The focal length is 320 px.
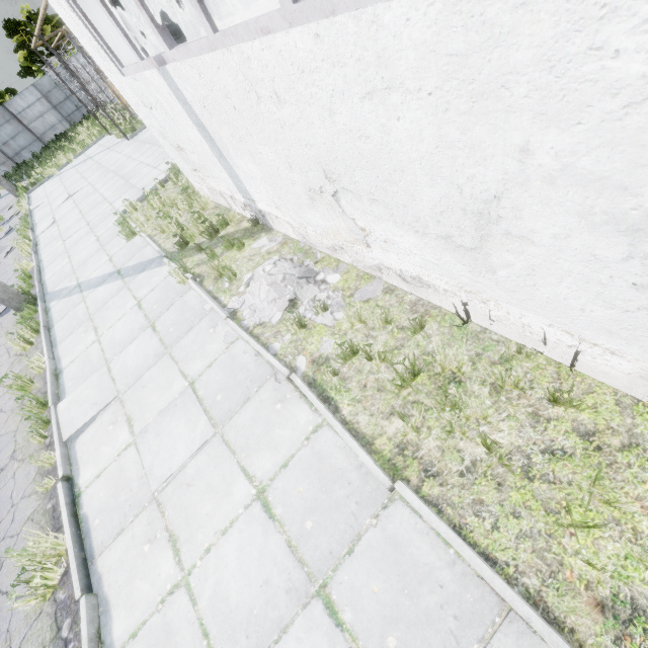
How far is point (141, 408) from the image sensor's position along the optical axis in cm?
474

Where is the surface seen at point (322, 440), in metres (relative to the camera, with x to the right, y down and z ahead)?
(-0.02, 1.21, 3.36)

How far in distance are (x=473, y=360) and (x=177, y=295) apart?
5.23 metres

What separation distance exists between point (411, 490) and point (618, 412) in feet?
5.66

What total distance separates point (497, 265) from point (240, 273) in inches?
168

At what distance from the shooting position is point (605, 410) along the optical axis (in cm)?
257

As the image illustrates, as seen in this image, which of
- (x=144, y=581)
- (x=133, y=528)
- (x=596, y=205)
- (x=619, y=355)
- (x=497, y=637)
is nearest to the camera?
(x=596, y=205)

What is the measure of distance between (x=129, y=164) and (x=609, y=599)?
17383mm

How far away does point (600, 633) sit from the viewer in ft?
6.46

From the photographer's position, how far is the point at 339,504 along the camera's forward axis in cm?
295

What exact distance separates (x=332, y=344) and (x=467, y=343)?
1527mm

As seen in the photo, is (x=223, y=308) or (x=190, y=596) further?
(x=223, y=308)

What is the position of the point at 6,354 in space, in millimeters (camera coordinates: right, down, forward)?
(-7516, 731, 7672)

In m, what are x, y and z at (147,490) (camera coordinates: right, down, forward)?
(-2.12, 2.00, 3.88)

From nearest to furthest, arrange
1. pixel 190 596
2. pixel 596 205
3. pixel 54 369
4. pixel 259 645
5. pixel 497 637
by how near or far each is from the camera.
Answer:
1. pixel 596 205
2. pixel 497 637
3. pixel 259 645
4. pixel 190 596
5. pixel 54 369

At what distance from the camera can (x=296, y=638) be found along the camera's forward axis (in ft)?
8.32

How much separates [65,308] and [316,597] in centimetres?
851

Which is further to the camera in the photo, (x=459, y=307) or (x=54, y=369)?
(x=54, y=369)

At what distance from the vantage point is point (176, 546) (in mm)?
3344

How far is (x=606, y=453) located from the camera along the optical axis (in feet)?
7.95

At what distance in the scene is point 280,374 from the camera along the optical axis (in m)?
4.07

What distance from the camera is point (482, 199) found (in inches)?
85.7

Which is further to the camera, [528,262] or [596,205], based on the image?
[528,262]
